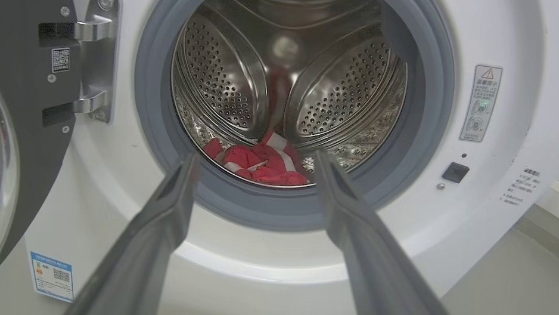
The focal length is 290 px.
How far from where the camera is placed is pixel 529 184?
0.338 m

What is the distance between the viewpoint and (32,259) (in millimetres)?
448

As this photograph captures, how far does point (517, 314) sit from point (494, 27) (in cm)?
101.0

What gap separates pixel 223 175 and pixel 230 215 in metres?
0.072

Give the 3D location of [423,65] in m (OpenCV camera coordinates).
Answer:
(0.142, -0.091, 0.295)

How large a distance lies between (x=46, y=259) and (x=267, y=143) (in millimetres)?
443

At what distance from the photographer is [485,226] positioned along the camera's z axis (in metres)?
0.372

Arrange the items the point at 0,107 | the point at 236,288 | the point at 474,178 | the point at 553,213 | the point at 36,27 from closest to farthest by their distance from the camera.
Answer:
the point at 0,107 < the point at 36,27 < the point at 474,178 < the point at 236,288 < the point at 553,213

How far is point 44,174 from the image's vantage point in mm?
278

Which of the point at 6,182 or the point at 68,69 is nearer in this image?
the point at 6,182

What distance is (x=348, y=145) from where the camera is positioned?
71.8cm

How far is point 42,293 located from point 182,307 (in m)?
0.275

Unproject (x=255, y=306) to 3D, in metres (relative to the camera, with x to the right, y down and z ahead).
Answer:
(-0.038, 0.236, 0.476)

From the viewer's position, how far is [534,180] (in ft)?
1.101

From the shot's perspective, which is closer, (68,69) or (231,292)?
(68,69)

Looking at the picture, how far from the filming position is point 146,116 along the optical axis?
1.090 feet

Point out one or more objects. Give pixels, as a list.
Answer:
- clothes (264, 161)

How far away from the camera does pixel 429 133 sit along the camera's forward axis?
0.331 meters
